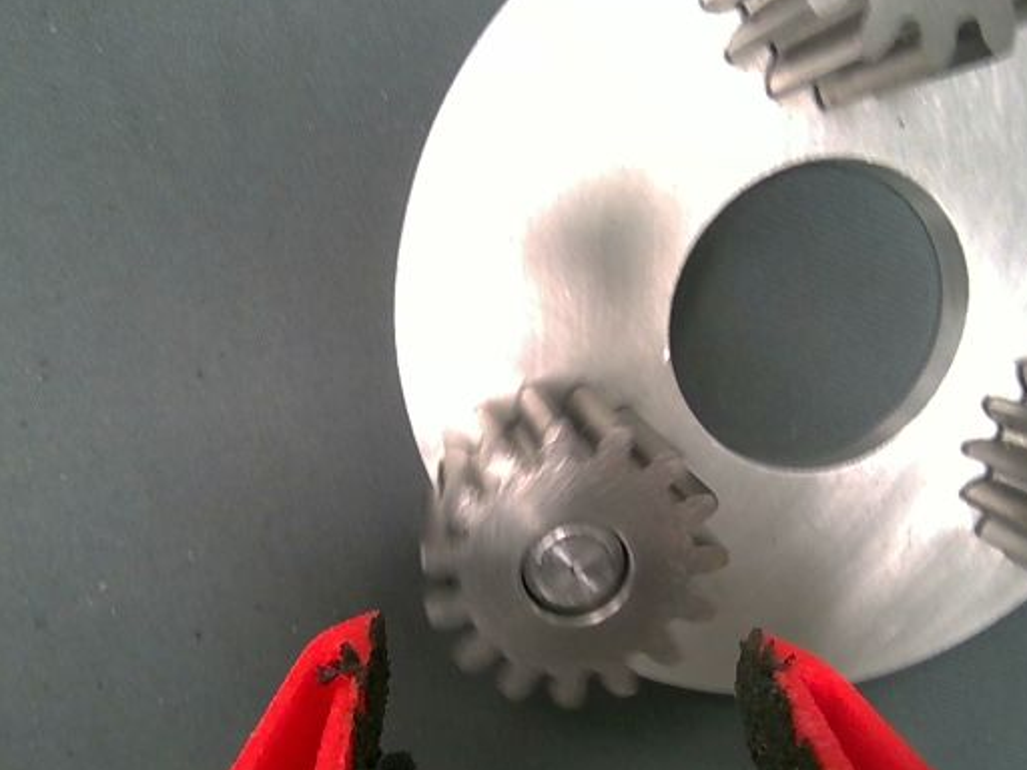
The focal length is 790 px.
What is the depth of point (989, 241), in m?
0.132
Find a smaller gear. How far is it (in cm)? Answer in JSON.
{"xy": [574, 570], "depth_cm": 10.4}
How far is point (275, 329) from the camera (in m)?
0.132
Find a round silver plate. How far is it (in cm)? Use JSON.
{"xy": [498, 279], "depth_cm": 12.7}
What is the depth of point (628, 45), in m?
0.119
